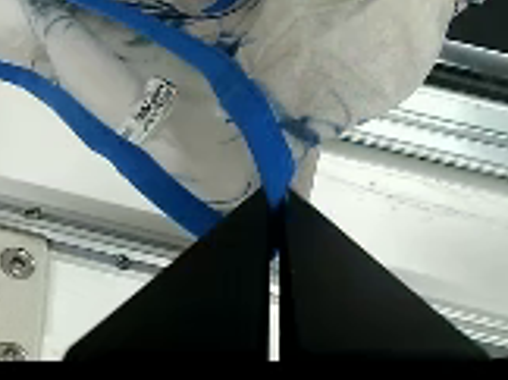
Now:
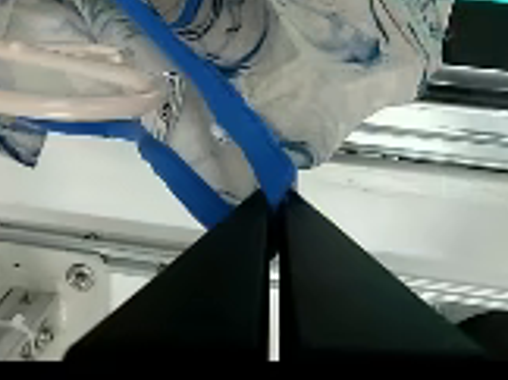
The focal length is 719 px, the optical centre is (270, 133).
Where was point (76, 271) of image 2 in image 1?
[13, 255]
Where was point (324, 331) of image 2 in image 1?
on the gripper
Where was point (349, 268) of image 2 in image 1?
on the gripper
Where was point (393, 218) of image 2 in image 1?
[416, 231]
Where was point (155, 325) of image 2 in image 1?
on the gripper
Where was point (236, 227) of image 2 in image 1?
on the gripper
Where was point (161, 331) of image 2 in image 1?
on the gripper
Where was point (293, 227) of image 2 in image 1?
on the gripper
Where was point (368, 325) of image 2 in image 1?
on the gripper
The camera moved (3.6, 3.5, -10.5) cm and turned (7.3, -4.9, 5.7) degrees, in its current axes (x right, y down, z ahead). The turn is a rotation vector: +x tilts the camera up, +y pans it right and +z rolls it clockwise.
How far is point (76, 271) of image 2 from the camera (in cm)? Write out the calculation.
In image 1: (13, 255)
Lens distortion: small
Corrected for the turn = (13, 255) rotated by (-7.3, 4.9, -5.7) degrees = (91, 370)
Parallax in y = 370 - 271 = 99 px
Pixels from centre = 370 - 133 = 237 px
Depth = (focal length * move down - pixels from centre * move ahead) / parallax = (719 * 3.5 - 237 * (-10.5)) / 99 = (2516.5 - (-2488.5)) / 99 = 5005 / 99 = 50.6 cm
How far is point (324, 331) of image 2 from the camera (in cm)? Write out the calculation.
In image 1: it moves with the camera, so can't triangulate
Depth by eye: about 9.9 cm
